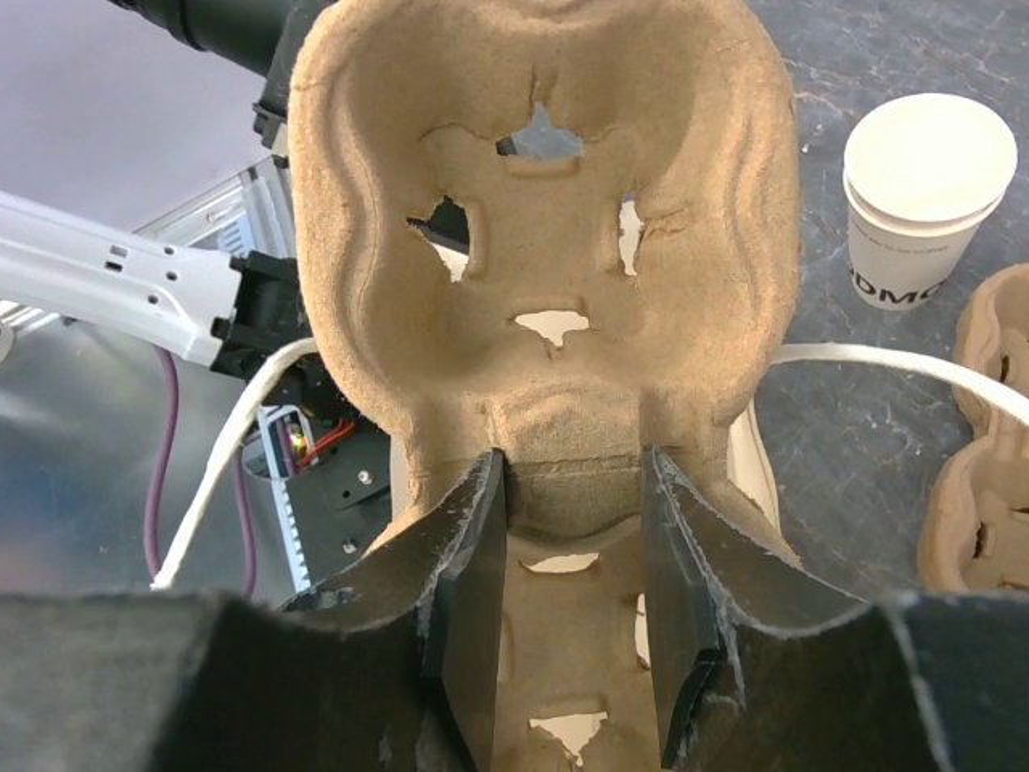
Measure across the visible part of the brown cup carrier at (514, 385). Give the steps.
True size: about 8.8 cm
Opposite edges: (340, 385), (756, 385)
Apparent size = 756 - 340 = 416 px
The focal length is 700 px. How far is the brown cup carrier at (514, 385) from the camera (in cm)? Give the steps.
Depth = focal length * true size / apparent size = 700 * 8.8 / 416 = 14.8 cm
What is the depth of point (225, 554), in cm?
54.5
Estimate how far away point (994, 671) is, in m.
0.031
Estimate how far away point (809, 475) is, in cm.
46.1
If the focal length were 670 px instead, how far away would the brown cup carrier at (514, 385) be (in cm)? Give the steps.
Depth = focal length * true size / apparent size = 670 * 8.8 / 416 = 14.2 cm
